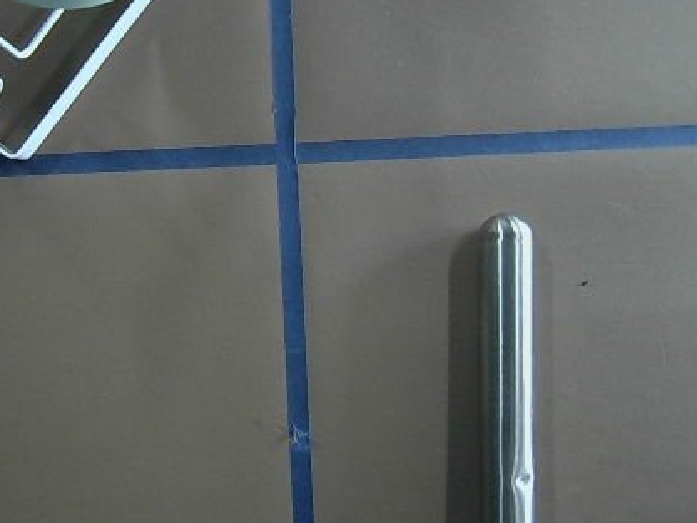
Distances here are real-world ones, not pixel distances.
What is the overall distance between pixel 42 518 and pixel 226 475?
0.088 m

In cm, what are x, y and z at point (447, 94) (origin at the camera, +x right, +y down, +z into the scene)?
(4.5, -7.7, 36.1)

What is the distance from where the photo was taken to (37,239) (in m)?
0.351

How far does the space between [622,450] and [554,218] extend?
4.48 inches

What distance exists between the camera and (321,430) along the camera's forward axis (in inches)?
14.32

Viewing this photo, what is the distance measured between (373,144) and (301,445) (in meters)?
0.144

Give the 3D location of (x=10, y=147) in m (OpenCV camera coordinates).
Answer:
(-0.155, -0.052, 0.348)

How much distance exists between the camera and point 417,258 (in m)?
0.363

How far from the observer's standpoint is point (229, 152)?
35.5cm

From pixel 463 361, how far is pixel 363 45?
0.154 m

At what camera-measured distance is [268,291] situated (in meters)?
0.359

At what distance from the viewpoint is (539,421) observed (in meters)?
0.371

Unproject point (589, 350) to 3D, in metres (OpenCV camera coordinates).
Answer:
(0.112, 0.041, 0.371)

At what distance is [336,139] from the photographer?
0.359 meters

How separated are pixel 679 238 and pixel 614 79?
0.262 feet

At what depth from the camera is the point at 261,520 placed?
0.363m

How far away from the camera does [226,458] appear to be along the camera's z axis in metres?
0.361

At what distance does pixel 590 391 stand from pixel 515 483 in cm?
5.6
